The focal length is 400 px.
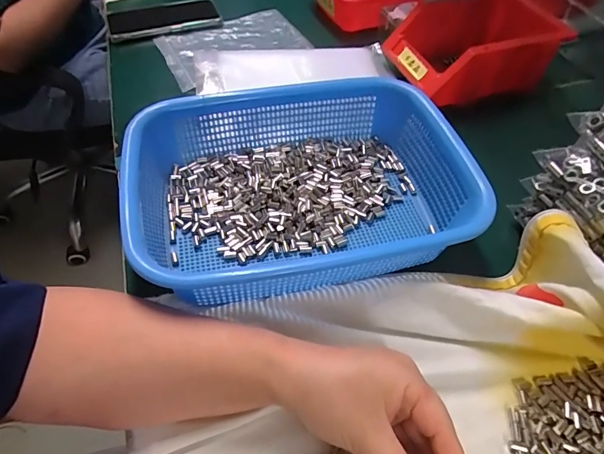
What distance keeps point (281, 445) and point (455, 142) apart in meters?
0.281

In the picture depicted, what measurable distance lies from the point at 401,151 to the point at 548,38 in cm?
21.2

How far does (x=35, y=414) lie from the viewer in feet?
0.821

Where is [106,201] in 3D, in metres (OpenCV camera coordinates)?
(-0.663, -0.086, 1.339)

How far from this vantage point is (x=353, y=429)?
22.3 cm

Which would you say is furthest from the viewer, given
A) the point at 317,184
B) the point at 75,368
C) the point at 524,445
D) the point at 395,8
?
the point at 395,8

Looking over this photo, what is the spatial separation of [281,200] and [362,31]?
1.249 ft

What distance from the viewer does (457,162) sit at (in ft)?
1.132

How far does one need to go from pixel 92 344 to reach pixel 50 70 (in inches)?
28.48

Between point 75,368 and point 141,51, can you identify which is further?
point 141,51

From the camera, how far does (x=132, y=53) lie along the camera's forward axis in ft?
1.903

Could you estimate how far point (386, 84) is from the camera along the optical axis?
0.409 m

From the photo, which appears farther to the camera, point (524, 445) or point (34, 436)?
point (34, 436)

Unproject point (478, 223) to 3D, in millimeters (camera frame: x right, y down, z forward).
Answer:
(133, -2, 301)

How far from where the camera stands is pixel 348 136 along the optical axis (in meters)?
0.447

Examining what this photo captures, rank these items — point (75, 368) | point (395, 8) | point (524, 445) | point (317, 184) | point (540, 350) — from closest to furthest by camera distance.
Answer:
point (75, 368) → point (524, 445) → point (540, 350) → point (317, 184) → point (395, 8)

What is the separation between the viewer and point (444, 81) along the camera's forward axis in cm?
45.0

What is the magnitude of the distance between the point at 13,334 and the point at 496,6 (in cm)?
62.3

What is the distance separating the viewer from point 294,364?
23.8cm

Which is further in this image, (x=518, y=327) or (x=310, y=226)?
(x=310, y=226)

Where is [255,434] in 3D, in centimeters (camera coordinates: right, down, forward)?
(-3.2, 14.3, 27.3)

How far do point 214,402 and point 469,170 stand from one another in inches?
10.34

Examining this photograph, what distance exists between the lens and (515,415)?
288 mm
